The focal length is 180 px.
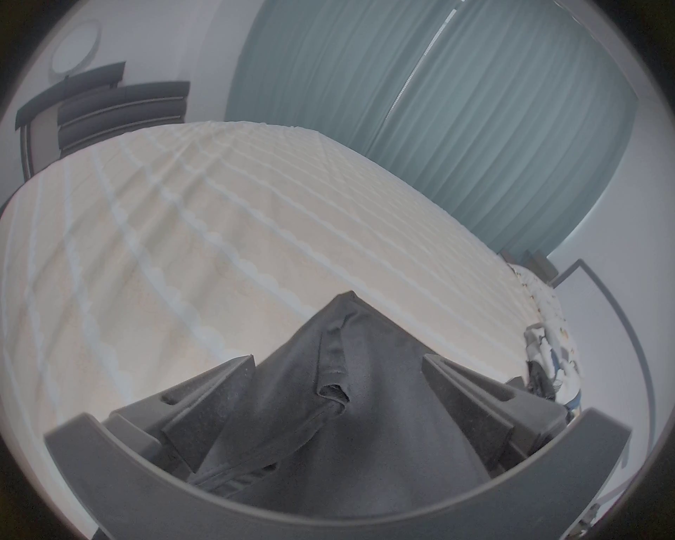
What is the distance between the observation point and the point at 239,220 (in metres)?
0.215

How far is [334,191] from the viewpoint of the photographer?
0.399 meters

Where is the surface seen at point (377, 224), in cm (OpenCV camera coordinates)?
(8.4, -9.7, 37.4)

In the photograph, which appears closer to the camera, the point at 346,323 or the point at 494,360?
the point at 346,323

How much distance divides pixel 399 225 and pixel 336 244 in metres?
0.233

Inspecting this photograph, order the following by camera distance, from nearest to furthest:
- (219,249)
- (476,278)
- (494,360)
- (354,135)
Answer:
(219,249) → (494,360) → (476,278) → (354,135)

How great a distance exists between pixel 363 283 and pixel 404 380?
124 mm

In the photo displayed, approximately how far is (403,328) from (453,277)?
25.3 cm

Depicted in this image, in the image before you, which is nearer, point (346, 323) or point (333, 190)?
point (346, 323)

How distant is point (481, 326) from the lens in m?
0.297

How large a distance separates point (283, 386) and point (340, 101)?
5.382 feet

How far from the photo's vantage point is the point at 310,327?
0.520 feet

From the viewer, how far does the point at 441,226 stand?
631 mm

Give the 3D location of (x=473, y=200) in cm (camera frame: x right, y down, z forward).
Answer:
(99.1, -50.2, 108.6)

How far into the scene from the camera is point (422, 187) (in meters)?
1.199

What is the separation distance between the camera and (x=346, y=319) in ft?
0.589

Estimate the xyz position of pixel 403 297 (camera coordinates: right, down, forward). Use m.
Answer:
(0.094, 0.040, 0.250)

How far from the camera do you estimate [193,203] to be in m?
0.197

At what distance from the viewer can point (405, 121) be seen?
3.246ft

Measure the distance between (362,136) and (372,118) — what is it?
156 millimetres

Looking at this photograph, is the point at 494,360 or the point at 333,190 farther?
the point at 333,190

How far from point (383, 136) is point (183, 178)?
1333 mm

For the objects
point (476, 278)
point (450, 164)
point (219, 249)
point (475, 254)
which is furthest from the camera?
point (450, 164)
